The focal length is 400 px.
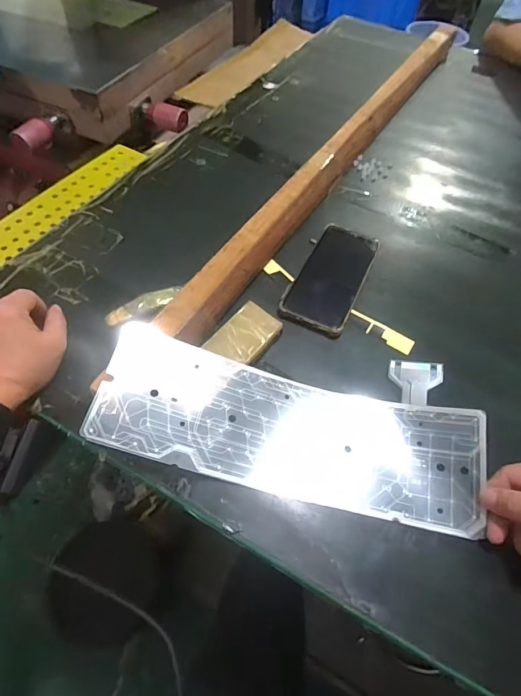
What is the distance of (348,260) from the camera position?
498 millimetres

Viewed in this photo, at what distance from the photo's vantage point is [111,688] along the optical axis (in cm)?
83.3

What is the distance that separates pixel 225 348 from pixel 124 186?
316mm

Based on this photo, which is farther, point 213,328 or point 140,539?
point 140,539

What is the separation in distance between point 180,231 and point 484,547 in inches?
20.28

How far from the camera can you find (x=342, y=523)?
34.4 cm

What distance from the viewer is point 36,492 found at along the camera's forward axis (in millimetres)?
1060

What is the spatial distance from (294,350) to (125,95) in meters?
0.565

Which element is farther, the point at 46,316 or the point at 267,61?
the point at 267,61

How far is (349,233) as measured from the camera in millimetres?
526

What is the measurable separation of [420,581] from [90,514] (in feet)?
3.063

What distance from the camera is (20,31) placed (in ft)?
5.212

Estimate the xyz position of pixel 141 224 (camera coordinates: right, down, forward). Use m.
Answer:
(-0.166, -0.172, 0.563)

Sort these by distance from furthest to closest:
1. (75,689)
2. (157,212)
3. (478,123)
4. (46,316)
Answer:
(75,689) > (478,123) > (157,212) > (46,316)

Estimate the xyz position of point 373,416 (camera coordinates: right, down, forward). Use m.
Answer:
(0.112, 0.067, 0.400)

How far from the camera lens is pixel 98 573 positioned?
83.9cm

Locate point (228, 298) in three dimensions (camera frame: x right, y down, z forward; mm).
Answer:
(-35, -55, 448)

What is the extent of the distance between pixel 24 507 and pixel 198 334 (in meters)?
0.935

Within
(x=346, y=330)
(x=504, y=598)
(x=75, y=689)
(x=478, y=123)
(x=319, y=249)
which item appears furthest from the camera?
(x=75, y=689)

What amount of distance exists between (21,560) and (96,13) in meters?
1.220

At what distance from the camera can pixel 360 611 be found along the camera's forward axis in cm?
30.9

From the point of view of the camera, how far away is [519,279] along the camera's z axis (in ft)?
1.677

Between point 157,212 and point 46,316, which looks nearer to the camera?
point 46,316
